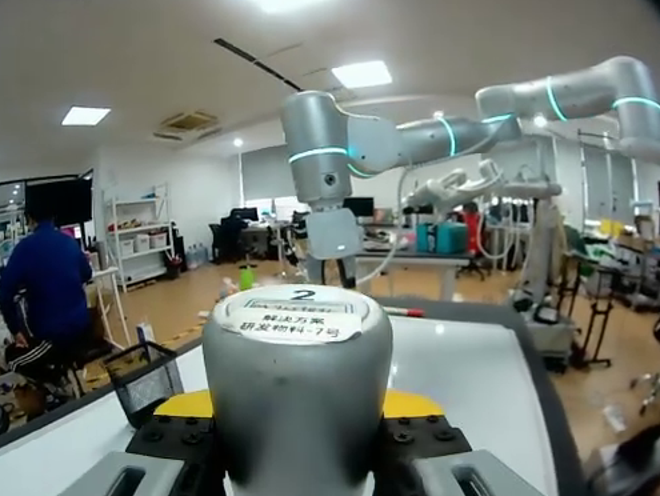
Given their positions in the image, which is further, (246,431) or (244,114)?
(244,114)

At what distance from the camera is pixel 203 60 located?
2146mm

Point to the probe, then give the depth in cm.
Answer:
(295, 382), 6.2 cm

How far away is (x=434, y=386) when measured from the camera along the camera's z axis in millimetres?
355

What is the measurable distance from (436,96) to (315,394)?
4.144 m

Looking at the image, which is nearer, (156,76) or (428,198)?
(428,198)

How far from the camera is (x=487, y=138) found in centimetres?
54.7

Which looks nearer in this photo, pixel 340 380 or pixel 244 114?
pixel 340 380

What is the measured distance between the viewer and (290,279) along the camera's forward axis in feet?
13.609

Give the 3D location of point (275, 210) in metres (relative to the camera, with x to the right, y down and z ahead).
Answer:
(-1.133, -0.804, 5.806)

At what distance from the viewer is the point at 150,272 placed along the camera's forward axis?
4205 mm

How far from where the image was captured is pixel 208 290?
3.630 metres

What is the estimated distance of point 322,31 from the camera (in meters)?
1.963

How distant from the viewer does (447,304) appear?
2.265 feet

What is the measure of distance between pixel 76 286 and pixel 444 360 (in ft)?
5.473

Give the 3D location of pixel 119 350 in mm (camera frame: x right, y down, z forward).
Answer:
(-1764, 836, 1775)

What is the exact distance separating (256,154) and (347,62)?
363.4cm

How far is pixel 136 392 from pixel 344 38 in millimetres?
2852
